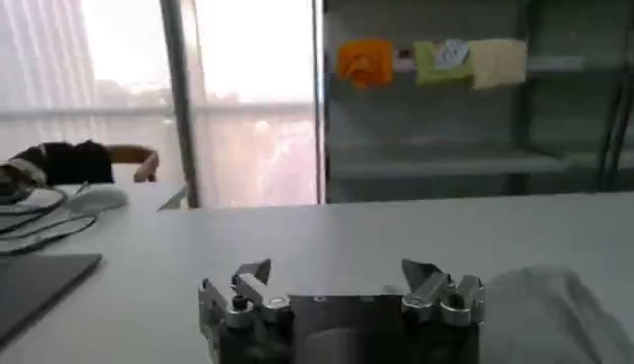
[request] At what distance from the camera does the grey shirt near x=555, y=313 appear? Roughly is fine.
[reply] about 0.3 meters
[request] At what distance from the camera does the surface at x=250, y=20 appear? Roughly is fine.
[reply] about 1.6 meters
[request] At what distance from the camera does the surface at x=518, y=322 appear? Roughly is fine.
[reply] about 0.3 meters
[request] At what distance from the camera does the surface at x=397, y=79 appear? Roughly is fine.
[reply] about 1.4 meters
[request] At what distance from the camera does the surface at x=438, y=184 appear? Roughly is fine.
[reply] about 1.6 meters
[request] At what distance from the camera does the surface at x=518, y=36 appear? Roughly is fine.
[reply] about 1.5 meters
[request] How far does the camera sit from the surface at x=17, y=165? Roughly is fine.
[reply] about 1.3 meters
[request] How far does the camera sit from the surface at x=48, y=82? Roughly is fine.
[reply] about 1.6 meters
